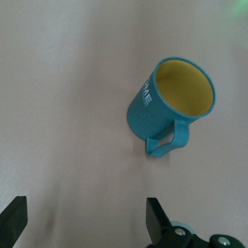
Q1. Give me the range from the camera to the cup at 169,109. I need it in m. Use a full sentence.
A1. The cup at 169,109 is at a depth of 0.215 metres.

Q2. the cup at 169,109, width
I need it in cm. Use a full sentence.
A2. For the cup at 169,109, the width is 7.2 centimetres.

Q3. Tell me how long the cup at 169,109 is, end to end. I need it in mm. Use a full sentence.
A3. The estimate for the length of the cup at 169,109 is 117 millimetres.

